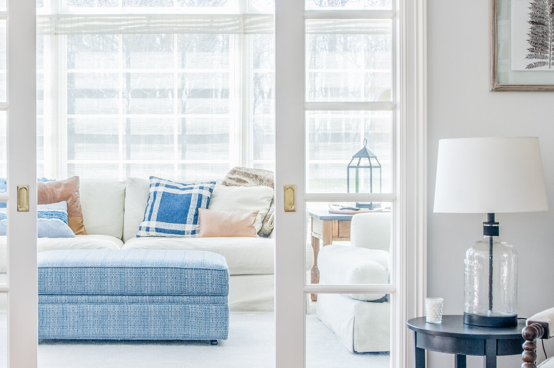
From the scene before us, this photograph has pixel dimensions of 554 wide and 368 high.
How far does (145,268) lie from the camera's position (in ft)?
14.9

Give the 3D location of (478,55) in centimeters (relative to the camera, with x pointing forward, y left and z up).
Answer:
(307, -76, 50)

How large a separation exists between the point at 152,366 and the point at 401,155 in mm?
1890

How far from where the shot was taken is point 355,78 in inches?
120

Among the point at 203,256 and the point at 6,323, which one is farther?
the point at 203,256

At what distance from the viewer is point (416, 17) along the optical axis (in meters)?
3.02

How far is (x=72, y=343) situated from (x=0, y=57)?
2.26 meters

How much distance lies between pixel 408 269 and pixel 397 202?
261 mm

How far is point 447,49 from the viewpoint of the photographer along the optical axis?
10.0 feet

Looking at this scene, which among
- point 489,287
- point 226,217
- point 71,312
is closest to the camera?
point 489,287

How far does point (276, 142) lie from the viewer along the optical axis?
300cm

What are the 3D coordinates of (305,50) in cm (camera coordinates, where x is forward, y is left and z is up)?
(303, -11, 53)

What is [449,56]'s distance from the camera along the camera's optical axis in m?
3.06

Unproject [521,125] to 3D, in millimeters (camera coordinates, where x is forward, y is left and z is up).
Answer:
(3112, -926, 227)

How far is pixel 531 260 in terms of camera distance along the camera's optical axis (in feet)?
10.3

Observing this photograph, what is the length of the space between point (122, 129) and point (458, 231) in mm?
3922

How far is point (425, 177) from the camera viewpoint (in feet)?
9.91

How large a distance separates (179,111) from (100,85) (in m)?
0.72

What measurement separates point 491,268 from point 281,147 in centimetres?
87

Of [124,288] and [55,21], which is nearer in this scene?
[124,288]

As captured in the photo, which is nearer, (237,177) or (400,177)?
(400,177)

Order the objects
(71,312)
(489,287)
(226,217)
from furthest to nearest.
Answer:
(226,217), (71,312), (489,287)

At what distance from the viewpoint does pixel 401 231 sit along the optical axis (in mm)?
3047
